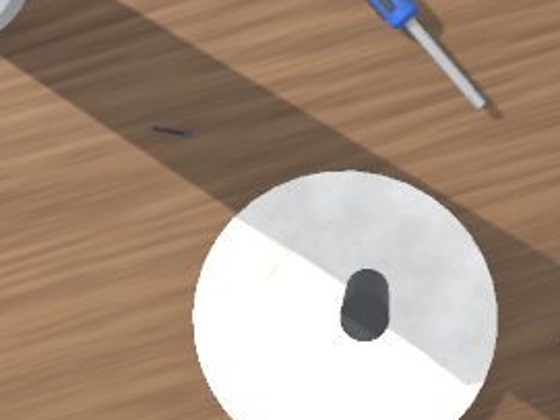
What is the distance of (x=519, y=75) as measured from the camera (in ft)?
1.566

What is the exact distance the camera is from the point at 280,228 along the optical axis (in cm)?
49.4

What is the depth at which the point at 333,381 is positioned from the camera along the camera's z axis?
1.661 feet

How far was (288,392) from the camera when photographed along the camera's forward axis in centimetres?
50.7

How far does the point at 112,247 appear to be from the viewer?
0.519 m

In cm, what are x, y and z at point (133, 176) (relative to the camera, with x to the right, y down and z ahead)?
(-8.6, -2.0, 51.3)

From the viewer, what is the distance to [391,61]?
19.14 inches

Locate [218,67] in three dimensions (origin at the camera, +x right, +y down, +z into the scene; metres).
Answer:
(-0.035, -0.084, 0.499)

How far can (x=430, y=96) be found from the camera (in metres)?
0.485

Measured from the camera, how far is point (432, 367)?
1.619ft
